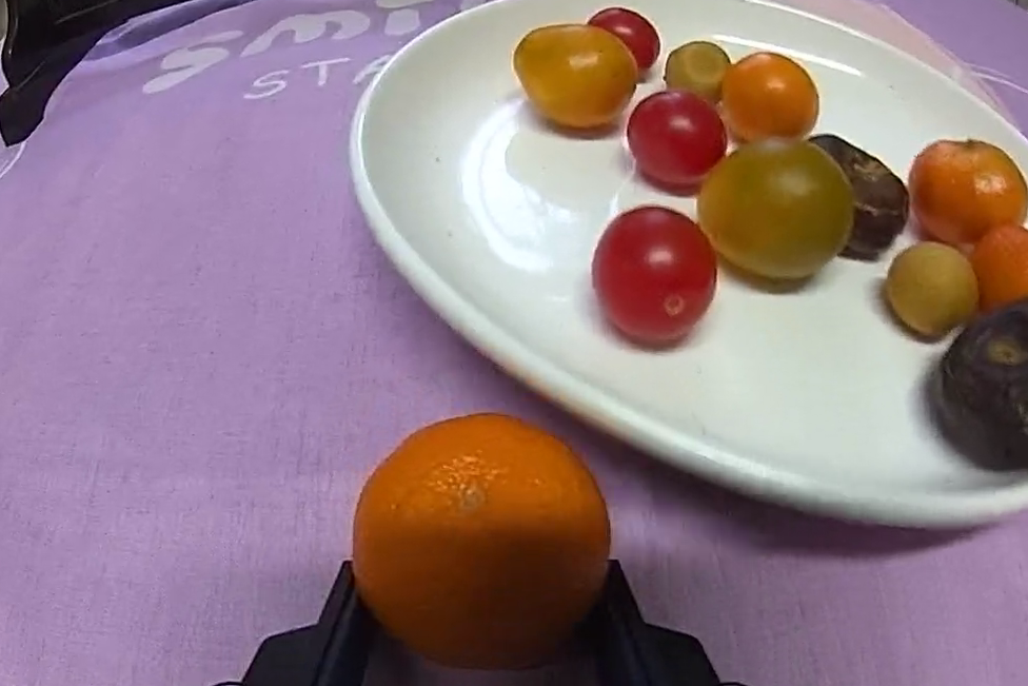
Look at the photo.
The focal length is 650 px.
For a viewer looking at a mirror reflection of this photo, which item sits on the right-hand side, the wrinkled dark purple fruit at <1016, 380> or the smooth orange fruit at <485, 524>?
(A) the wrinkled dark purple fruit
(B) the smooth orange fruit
B
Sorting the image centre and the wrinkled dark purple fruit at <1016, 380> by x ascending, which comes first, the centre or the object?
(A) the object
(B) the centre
B
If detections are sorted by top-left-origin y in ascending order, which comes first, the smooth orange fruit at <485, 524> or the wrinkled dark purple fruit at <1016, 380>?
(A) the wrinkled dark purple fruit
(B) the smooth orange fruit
A
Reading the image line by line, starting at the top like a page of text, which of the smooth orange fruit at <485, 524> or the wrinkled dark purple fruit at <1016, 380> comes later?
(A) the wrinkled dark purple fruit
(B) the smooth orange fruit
B
